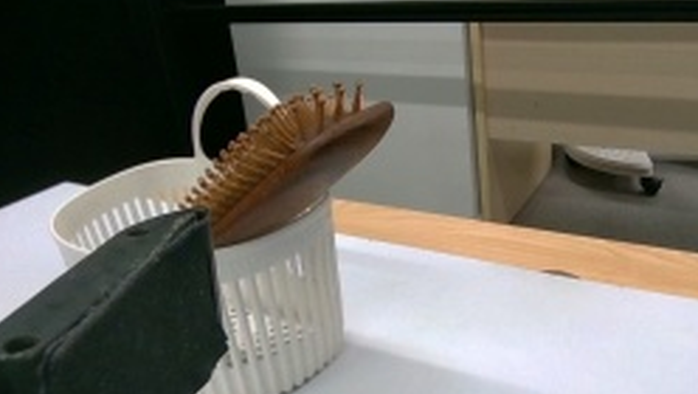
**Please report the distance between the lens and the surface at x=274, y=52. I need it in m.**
About 1.805 meters

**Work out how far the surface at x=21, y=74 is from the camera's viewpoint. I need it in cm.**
About 151.9 centimeters

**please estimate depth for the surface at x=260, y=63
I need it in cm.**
About 184.7 centimeters

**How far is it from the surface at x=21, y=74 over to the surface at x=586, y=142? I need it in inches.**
About 52.2 inches

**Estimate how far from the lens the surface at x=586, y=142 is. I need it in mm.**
About 1426 millimeters

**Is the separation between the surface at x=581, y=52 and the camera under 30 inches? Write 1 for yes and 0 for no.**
0

